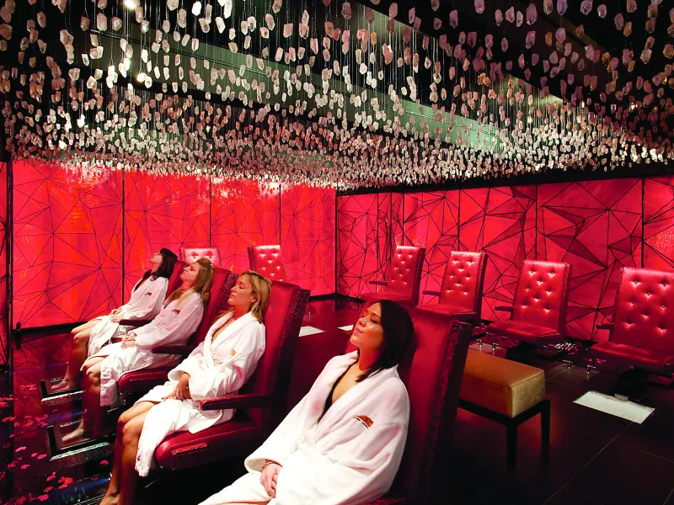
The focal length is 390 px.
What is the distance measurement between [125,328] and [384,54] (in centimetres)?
338

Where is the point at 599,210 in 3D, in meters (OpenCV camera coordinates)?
(3.63, -0.58, 5.50)

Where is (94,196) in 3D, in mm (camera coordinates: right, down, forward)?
(-4050, -937, 6488)

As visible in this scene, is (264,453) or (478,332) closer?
(264,453)

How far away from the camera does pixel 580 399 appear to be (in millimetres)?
3470

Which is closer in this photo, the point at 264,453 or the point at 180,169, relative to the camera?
the point at 264,453

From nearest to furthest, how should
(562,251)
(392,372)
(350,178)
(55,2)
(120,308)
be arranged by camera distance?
(392,372) → (55,2) → (120,308) → (562,251) → (350,178)

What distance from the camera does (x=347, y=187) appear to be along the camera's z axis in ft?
29.7

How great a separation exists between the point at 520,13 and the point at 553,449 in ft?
8.73

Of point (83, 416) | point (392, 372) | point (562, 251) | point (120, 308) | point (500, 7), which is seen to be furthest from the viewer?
point (562, 251)

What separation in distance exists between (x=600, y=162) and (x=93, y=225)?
7.74 m

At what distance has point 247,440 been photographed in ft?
6.61

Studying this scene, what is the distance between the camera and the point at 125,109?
375 cm

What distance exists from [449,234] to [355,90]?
3.92m

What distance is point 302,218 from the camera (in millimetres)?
8979

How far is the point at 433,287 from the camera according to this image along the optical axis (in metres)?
7.49

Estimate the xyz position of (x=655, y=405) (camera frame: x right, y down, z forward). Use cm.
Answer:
(272, 130, 340)

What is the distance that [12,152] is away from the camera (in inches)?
184

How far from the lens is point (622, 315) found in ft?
11.8

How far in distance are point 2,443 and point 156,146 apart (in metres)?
4.13

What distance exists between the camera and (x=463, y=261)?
467 cm

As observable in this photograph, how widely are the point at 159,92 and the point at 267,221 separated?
16.7 feet

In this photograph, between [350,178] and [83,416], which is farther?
[350,178]
